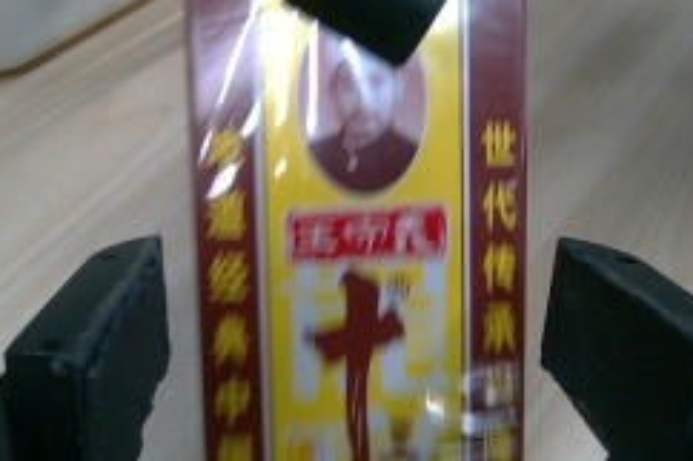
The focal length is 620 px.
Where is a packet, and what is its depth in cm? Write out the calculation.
Pixel: (359, 181)
Edges: (199, 261), (522, 257)
Apparent size = √((522 − 199)² + (261 − 257)²) = 323 px
Actual size ≈ 5.5 cm
Depth = focal length × actual size ÷ apparent size = 620 × 5.5 ÷ 323 = 10.6 cm
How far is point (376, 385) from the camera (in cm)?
11.1
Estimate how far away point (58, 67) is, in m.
0.232
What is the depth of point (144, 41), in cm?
23.9
